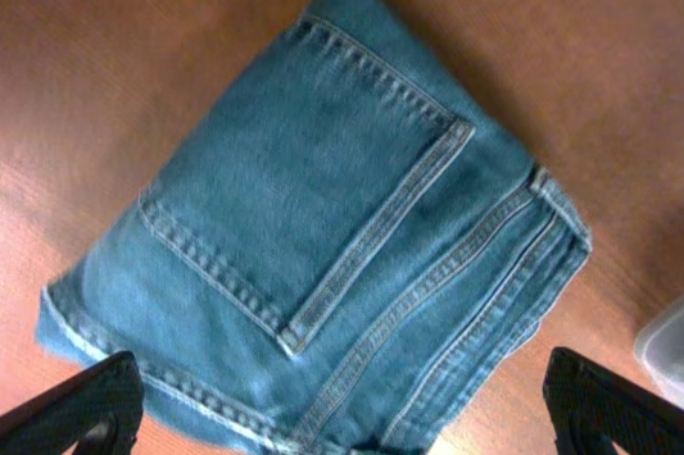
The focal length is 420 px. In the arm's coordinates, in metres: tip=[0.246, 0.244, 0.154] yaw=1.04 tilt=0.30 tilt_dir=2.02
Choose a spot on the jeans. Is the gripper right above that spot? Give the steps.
Jeans: at (340, 256)
Spot straight below the gripper: (304, 244)
Error right in the image: about 0.018 m
Error up in the image: about -0.008 m
Image right, in the arm's axes = (cos(yaw), sin(yaw)) = (cos(1.04), sin(1.04)) = (0.506, 0.862)
Image up, in the arm's axes = (-sin(yaw), cos(yaw)) = (-0.862, 0.506)
Move = error right * image right + error up * image up = 0.018 * (0.506, 0.862) + (-0.008) * (-0.862, 0.506) = (0.016, 0.011) m
Target = tip + move = (0.246, 0.244) + (0.016, 0.011) = (0.262, 0.255) m
Distance to move = sqrt(0.016^2 + 0.011^2) = 0.019 m
Lined up (within 0.02 m)? 0.019 < 0.02, so yes
